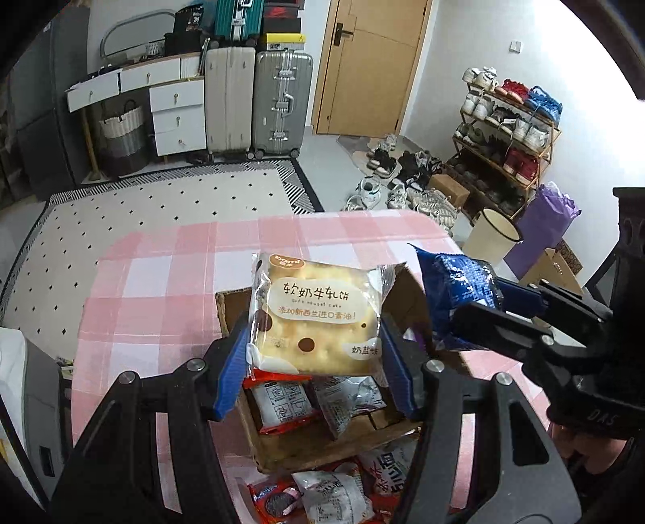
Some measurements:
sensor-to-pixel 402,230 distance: 58.3 cm.
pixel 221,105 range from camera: 150.6 cm.
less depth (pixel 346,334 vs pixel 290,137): Pixel 346,334.
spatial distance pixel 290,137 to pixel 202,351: 191.7 cm.
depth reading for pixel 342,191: 172.4 cm.
